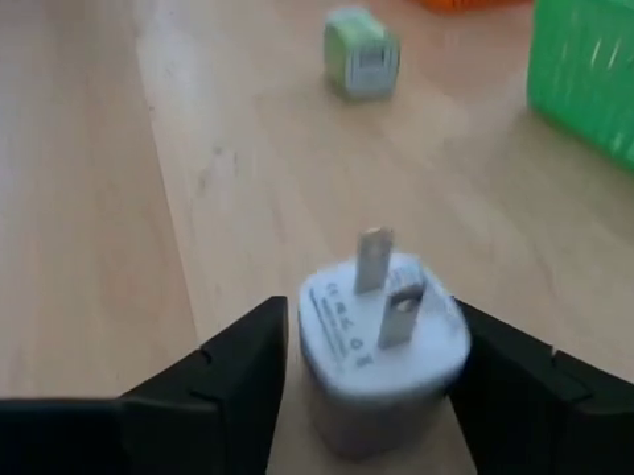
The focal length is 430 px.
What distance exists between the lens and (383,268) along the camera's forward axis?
3.27 inches

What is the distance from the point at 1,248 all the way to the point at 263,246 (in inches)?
3.48

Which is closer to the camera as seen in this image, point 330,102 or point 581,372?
point 581,372

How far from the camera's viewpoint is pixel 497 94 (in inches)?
8.43

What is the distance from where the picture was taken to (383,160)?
176mm

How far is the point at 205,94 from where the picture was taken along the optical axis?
216mm

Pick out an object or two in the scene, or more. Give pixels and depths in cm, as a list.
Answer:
- small white plug adapter (382, 346): 7.6 cm

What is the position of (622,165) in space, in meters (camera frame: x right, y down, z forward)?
(0.121, -0.029, 0.168)

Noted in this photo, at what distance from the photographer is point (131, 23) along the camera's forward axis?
0.941 ft

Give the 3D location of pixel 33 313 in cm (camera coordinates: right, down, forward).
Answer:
(-8.4, 2.2, 12.5)

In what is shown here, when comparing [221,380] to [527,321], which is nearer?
[221,380]

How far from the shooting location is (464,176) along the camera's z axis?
169mm

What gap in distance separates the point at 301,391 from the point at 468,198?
9.5 centimetres

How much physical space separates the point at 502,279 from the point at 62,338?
0.131 meters

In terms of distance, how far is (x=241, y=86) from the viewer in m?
0.222

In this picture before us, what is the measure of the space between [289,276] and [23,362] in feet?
0.251

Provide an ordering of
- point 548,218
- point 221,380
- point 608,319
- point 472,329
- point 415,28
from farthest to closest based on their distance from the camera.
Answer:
point 415,28
point 548,218
point 608,319
point 472,329
point 221,380

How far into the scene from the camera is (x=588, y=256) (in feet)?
0.454
